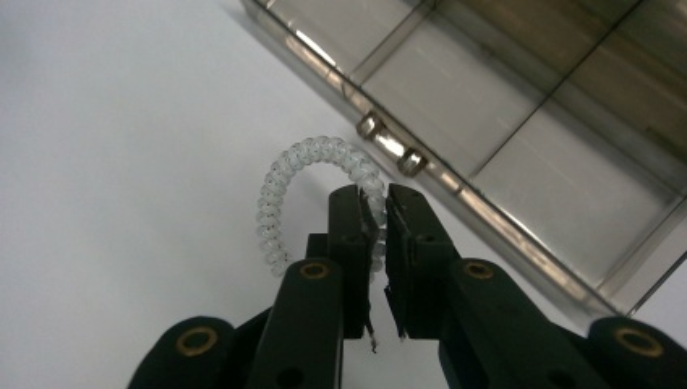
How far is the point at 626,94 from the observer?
0.17 metres

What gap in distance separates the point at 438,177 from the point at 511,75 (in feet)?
0.21

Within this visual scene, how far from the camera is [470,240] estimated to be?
6.49 inches

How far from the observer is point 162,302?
176mm

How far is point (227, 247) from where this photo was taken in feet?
0.58

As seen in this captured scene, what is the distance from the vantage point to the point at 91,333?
177 mm

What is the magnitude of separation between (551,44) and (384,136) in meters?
0.10

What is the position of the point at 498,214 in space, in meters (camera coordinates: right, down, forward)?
(0.073, 0.010, 0.164)

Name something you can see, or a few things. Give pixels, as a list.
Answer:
- coiled hair tie [303,172]
- clear box [520,106]

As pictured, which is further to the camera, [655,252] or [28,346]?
[28,346]

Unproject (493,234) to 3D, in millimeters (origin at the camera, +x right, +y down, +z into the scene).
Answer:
(70, 19, 164)

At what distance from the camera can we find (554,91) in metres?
0.17

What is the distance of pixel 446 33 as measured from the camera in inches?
7.15

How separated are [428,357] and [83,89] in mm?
234

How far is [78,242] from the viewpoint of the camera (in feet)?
0.61

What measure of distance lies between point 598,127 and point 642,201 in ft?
0.13

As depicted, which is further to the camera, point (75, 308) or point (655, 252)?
point (75, 308)

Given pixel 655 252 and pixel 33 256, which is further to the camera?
pixel 33 256
